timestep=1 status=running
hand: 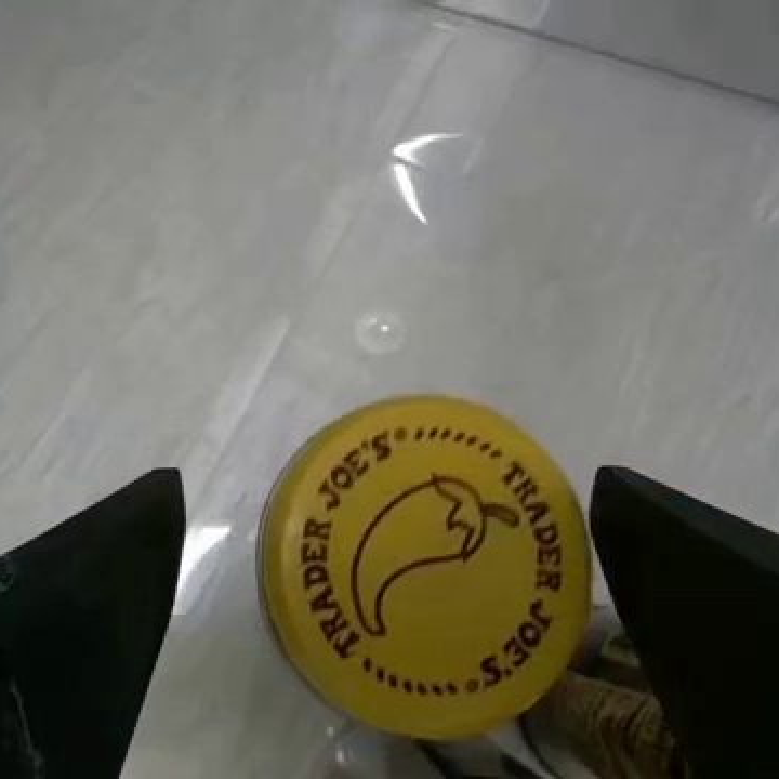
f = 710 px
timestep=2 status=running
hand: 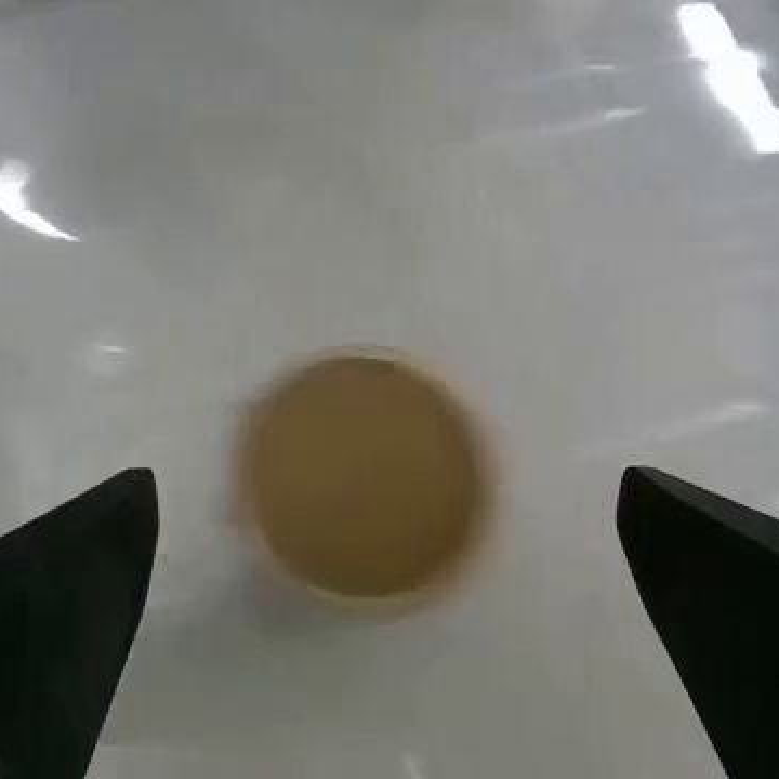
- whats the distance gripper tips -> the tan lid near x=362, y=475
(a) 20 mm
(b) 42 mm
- b
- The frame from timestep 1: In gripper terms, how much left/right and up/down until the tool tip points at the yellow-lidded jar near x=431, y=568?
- 2 mm to the right and 3 mm down
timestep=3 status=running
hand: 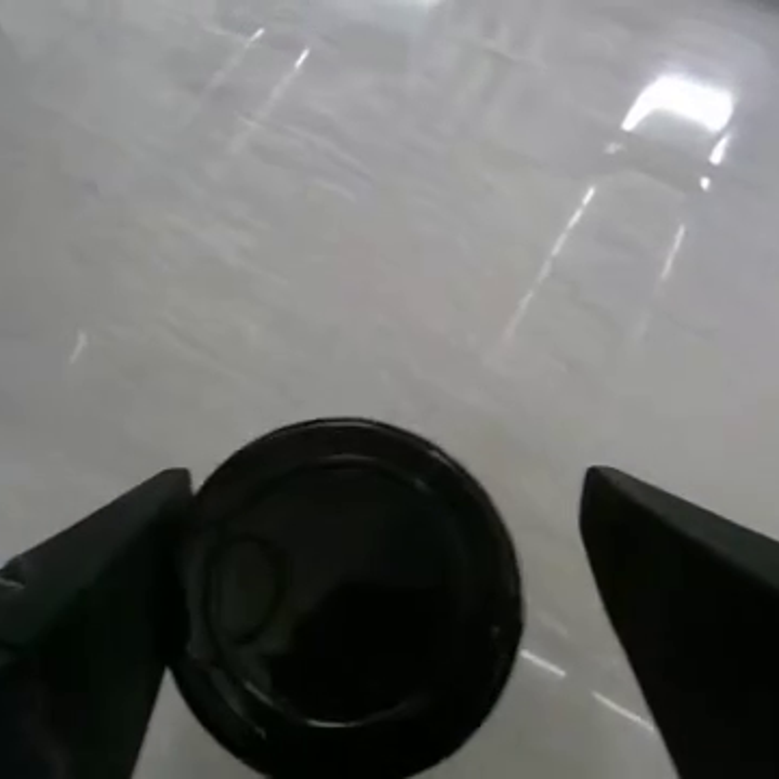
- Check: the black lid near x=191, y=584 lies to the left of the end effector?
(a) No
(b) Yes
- b
